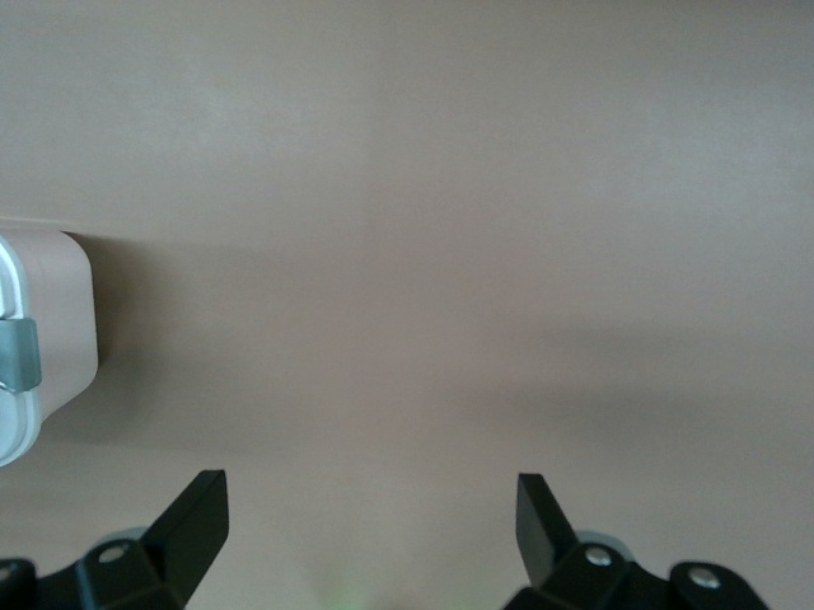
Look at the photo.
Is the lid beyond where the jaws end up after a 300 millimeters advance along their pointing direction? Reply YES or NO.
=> NO
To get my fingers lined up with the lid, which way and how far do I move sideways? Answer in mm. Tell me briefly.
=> Close to 321 millimeters to the left.
